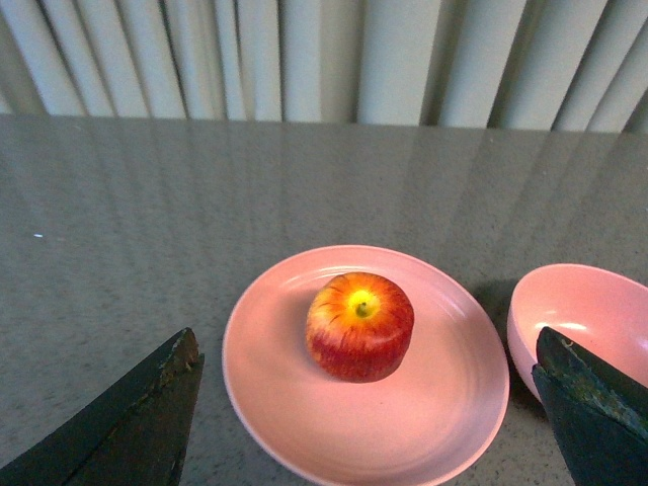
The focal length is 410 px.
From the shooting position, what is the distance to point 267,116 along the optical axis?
60.4 centimetres

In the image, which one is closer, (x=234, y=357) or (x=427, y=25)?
(x=234, y=357)

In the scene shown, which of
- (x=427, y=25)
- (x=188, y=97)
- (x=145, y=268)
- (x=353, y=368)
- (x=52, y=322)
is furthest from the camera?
(x=188, y=97)

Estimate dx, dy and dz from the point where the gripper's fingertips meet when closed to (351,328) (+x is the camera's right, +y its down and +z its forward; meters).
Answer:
(0.008, 0.026, 0.141)

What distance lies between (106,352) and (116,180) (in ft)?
0.807

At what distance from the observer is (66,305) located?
0.326 m

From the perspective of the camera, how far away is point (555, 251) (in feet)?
1.382

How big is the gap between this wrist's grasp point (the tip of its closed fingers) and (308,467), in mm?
158

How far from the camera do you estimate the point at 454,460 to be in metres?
0.232

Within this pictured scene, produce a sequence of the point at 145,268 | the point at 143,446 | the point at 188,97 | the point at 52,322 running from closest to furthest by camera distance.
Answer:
the point at 143,446 → the point at 52,322 → the point at 145,268 → the point at 188,97

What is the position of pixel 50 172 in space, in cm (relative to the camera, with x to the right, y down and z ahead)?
(-32.2, -9.0, 47.1)

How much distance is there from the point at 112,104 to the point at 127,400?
0.622m

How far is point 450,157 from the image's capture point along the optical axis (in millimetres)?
566

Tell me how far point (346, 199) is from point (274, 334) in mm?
212

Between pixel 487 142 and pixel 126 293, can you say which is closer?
pixel 126 293

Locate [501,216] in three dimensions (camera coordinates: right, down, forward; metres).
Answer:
(0.205, -0.038, 0.465)

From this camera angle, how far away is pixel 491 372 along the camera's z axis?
277mm

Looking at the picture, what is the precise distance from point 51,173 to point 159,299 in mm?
263

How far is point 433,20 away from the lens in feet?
1.725

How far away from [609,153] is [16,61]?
862 mm

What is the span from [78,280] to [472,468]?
0.338m

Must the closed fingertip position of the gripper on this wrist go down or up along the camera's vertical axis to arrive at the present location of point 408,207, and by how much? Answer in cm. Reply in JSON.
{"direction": "up", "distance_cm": 6.9}

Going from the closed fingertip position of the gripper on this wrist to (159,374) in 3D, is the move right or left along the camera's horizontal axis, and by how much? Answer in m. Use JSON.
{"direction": "left", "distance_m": 0.041}

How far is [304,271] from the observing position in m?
0.341

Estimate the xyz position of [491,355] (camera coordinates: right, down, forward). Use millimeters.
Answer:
(119, 76, 284)

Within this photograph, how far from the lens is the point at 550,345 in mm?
92

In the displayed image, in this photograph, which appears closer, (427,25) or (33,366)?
(33,366)
